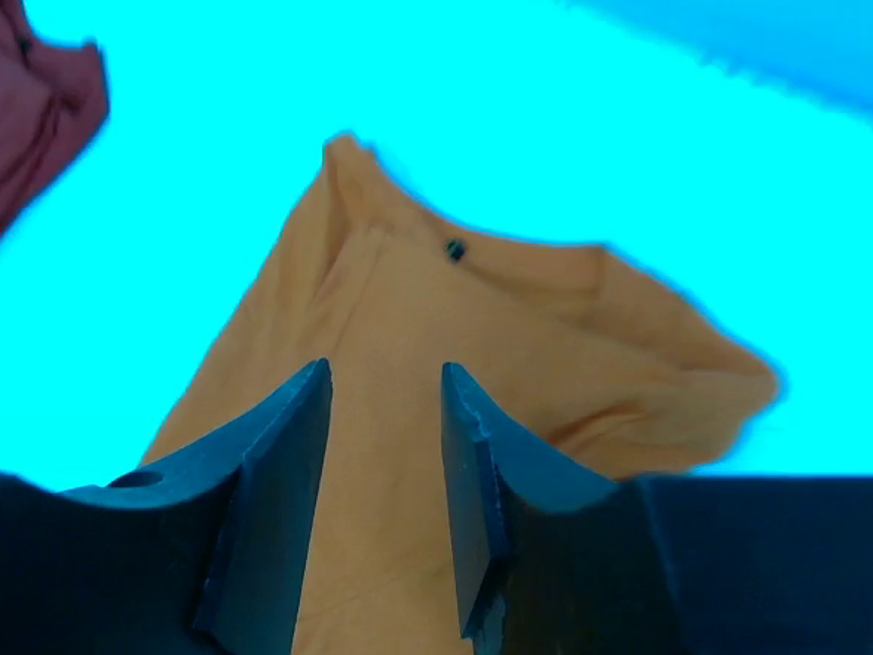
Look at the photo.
> Test item: indicate whether the orange t-shirt at (527, 334) is located left or right of the gripper. Reply in plain English.
Right, no doubt.
> Along the gripper's axis, how far is the orange t-shirt at (527, 334) ahead of the jaws? Reply in plain English.
About 7.5 centimetres.
> How far forward must the end effector still travel before its fingertips draw level with the red t-shirt at (0, 112)? Reply in plain English.
It's 29.9 centimetres.
> How far apart sideways are the gripper tips and the red t-shirt at (0, 112), and in what direction? Reply in plain English.
For the red t-shirt at (0, 112): 29.8 centimetres to the left.
